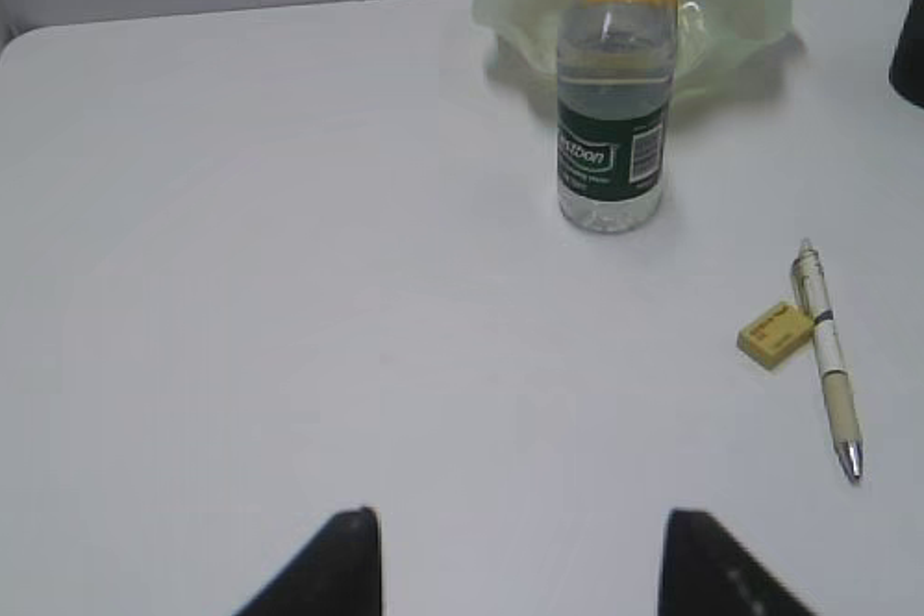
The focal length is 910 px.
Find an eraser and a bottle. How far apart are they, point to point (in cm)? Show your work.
Eraser: pixel (784, 328), depth ≈ 44.2 cm
Bottle: pixel (615, 49), depth ≈ 43.1 cm
Gap in the image plane ≈ 15.6 cm
Depth gap = 44.2 − 43.1 = 1.1 cm
Straight-line distance = √(gap in the image plane² + depth gap²) = √(15.6² + 1.1²) = 15.6 cm
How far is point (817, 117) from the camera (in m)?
0.569
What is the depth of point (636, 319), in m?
0.463
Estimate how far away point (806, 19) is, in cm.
64.3
